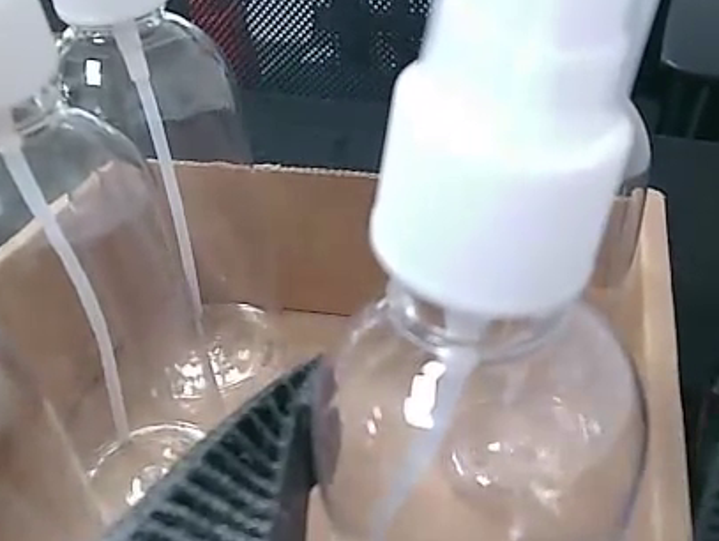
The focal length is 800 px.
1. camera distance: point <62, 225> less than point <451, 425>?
No
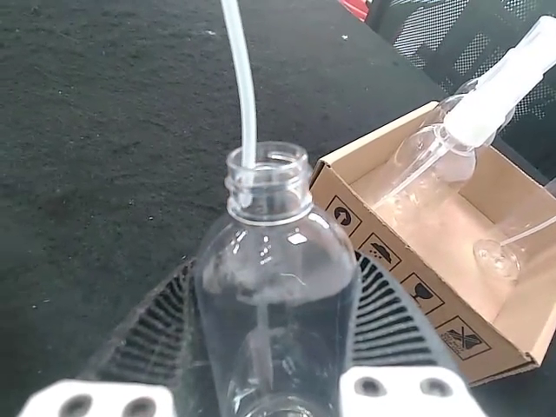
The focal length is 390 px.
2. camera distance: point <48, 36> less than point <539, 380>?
No
